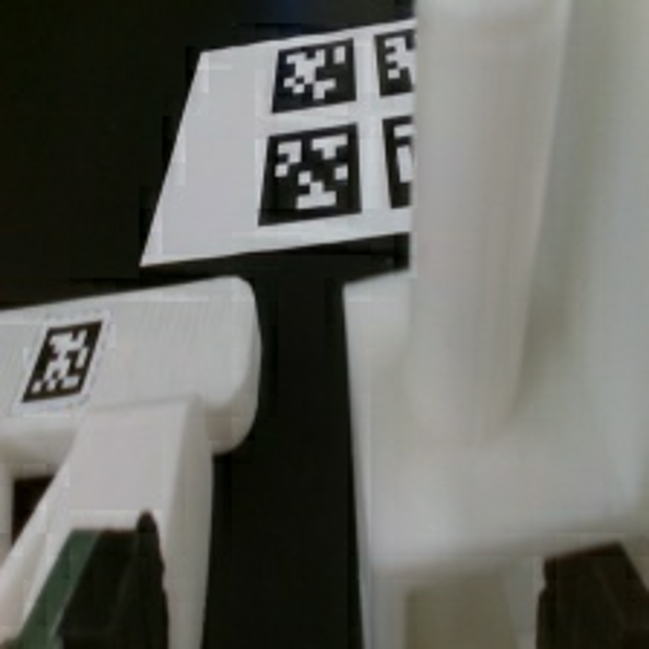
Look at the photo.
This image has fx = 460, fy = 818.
- Is it the case that the spot at column 178, row 204 lies farther from the camera than the spot at column 488, row 438?
A) Yes
B) No
- A
- Need depth of the spot at column 302, row 465 from the camera.
A) 14.6 centimetres
B) 4.9 centimetres
C) 8.5 centimetres
D) 25.2 centimetres
- A
- How much more distant from the viewpoint is the spot at column 210, row 401 than the spot at column 427, row 305?
A) 7.4 centimetres
B) 3.8 centimetres
C) 5.3 centimetres
- A
- So how far away from us is the spot at column 325, row 340 in this picture?
A) 9.9 centimetres
B) 5.8 centimetres
C) 29.1 centimetres
D) 17.0 centimetres
- D
- Guess how far the spot at column 268, row 305 is from the lens.
A) 26.4 centimetres
B) 18.3 centimetres
C) 12.6 centimetres
D) 38.3 centimetres
- B
